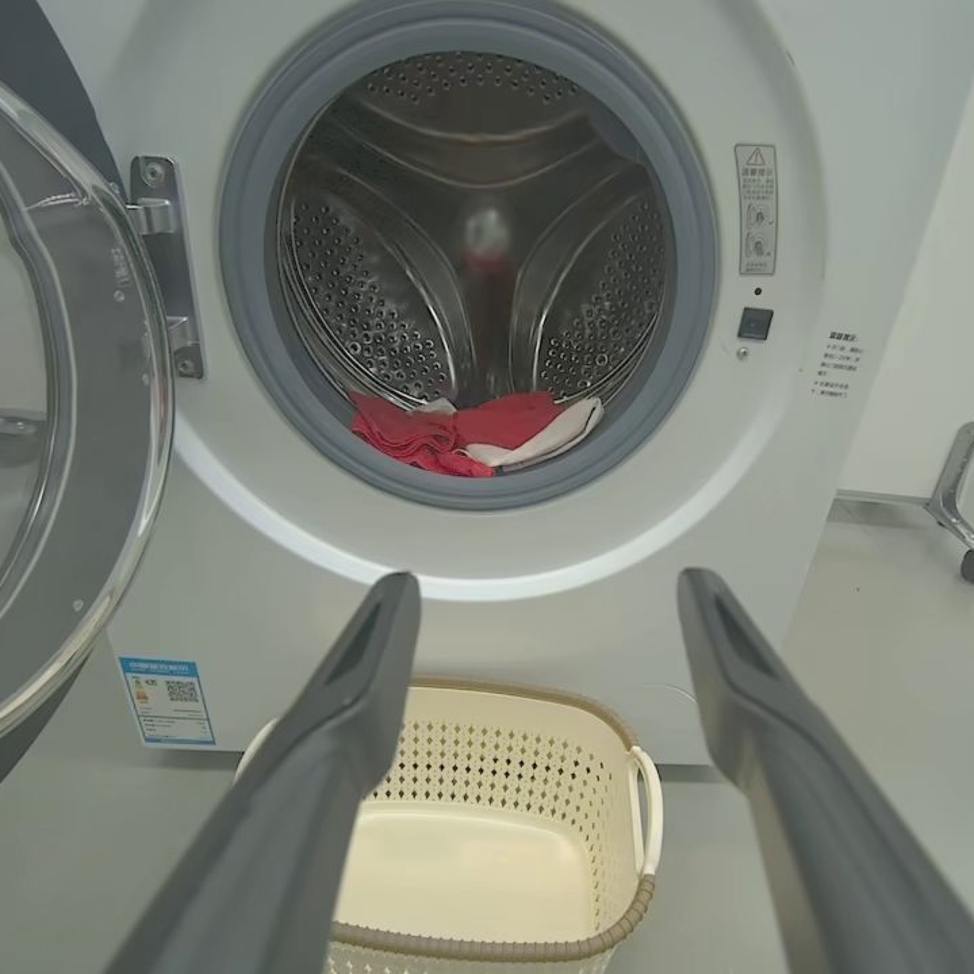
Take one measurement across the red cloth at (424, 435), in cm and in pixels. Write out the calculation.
True span ~ 13.5 cm
Opposite edges: (357, 436), (535, 434)
Apparent span = sqrt((535 - 357)**2 + (436 - 434)**2) = 178 px
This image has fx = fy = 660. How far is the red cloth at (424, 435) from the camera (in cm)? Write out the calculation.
Distance from the camera = focal length * true span / apparent span = 660 * 13.5 / 178 = 50.1 cm
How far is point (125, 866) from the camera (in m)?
0.497
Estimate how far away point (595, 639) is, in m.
0.571
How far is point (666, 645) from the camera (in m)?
0.579
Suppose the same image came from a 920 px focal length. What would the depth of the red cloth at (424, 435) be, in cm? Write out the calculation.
Distance from the camera = focal length * true span / apparent span = 920 * 13.5 / 178 = 69.8 cm
